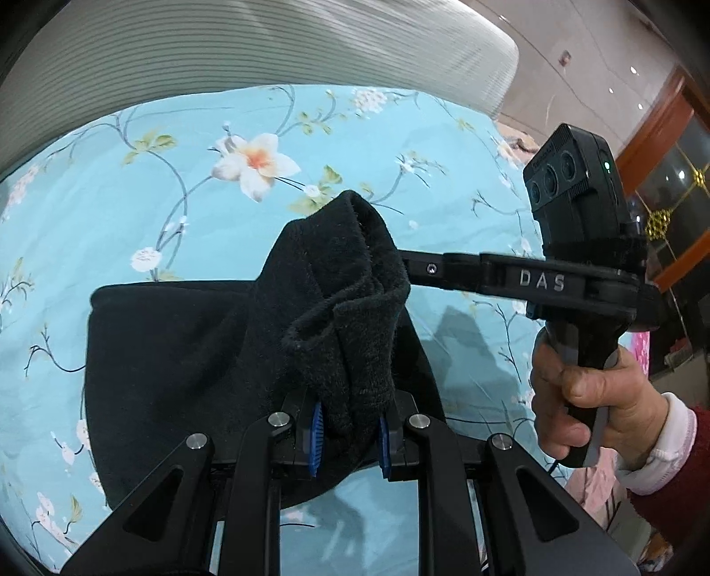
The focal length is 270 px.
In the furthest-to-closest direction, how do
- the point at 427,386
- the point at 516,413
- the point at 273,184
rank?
the point at 273,184 > the point at 516,413 > the point at 427,386

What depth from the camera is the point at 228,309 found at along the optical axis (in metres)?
0.153

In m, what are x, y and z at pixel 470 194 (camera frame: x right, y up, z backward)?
(0.185, 0.160, -0.371)

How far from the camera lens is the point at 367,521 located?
0.160 meters

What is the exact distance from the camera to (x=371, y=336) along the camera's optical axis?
0.090 meters

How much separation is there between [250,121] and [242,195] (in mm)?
127

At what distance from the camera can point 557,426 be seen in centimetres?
11.7

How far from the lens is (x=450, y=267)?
11.4 cm

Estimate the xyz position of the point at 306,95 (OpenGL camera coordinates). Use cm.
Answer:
(-6.8, 31.2, -33.3)

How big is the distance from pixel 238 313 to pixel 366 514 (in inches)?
7.01

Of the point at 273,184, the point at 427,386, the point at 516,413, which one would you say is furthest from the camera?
the point at 273,184

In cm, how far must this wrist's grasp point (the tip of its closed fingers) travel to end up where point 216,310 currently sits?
8.7

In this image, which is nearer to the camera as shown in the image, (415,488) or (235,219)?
(415,488)

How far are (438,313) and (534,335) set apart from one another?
0.151m

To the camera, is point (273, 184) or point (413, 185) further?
point (413, 185)

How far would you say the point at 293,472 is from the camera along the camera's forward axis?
6.5 cm

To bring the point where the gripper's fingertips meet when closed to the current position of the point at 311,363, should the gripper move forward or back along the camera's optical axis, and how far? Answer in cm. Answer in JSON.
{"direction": "back", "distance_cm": 4.3}

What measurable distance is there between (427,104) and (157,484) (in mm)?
618

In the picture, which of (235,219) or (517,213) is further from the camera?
(517,213)

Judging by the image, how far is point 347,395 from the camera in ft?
0.299

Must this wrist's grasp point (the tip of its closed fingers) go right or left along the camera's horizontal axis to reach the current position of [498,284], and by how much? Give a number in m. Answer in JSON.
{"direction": "right", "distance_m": 0.060}

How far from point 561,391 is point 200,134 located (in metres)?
0.423

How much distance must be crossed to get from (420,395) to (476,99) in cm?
74.7

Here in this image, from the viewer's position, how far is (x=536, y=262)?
0.089 metres

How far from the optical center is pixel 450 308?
0.267 meters

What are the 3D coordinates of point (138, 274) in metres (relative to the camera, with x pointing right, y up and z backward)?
(-0.190, 0.021, -0.191)

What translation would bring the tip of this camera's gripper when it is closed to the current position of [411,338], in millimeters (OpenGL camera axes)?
(42, 7, -52)
